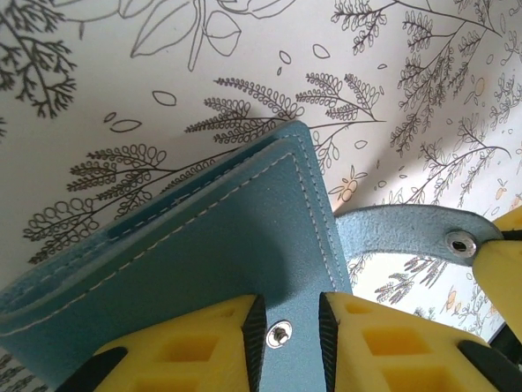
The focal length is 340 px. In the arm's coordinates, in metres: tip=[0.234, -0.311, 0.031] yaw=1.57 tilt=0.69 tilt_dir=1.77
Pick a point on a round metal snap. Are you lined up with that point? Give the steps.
Round metal snap: pixel (279, 334)
Going straight down, the gripper lands at: (282, 298)
Error right in the picture ≈ -0.001 m
Error up in the picture ≈ -0.012 m
Picture right, in the arm's axes = (cos(yaw), sin(yaw)) = (cos(1.57), sin(1.57)) = (0.001, 1.000)
Picture up, in the arm's axes = (-sin(yaw), cos(yaw)) = (-1.000, 0.001)
Move = error right × picture right + error up × picture up = -0.001 × (0.001, 1.000) + (-0.012) × (-1.000, 0.001) = (0.012, -0.001) m
Target = tip + move = (0.234, -0.311) + (0.012, -0.001) = (0.246, -0.312) m
Length of the move = √(0.012² + (-0.001)²) = 0.012 m
Lined up (within 0.02 m)? 0.012 < 0.02, so yes
